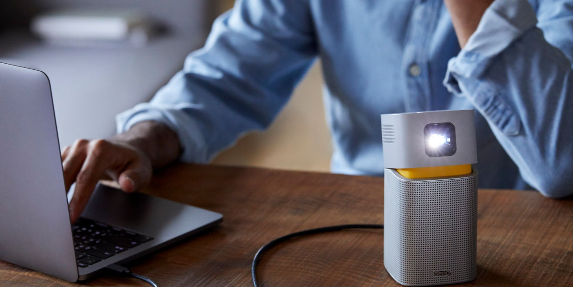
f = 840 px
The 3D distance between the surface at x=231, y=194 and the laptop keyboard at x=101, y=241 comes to 0.176 m.
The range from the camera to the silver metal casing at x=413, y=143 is 0.672 m.
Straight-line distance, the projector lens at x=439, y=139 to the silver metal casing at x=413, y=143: 0.021 m.
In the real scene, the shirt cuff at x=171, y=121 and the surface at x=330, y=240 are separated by 0.331 m, point to point.
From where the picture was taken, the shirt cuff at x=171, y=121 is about 1.046 m away.
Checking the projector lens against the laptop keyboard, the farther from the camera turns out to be the laptop keyboard.
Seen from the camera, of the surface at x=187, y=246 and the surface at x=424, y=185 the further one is the surface at x=187, y=246.
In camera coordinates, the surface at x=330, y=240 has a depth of 0.800 m.
